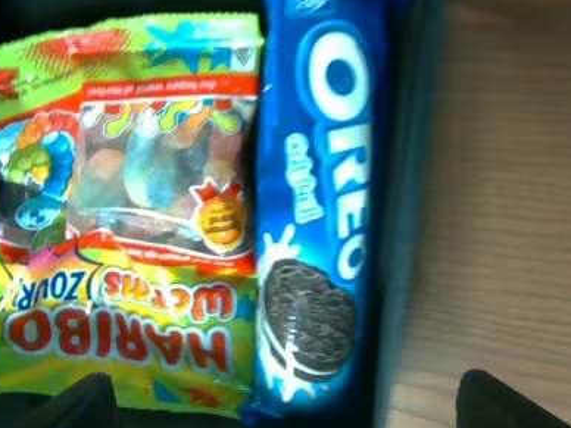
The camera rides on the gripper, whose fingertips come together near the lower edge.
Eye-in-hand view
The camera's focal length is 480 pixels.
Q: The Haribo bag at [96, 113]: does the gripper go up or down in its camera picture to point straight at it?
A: Camera frame says up.
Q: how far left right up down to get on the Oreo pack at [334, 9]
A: 1.8 centimetres right and 7.4 centimetres up in the end effector's frame.
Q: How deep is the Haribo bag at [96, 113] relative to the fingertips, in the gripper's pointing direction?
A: Around 12.2 centimetres to go.
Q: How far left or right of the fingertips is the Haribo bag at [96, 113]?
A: My estimate is 7.4 centimetres left.
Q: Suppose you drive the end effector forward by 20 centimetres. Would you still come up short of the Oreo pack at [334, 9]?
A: No.
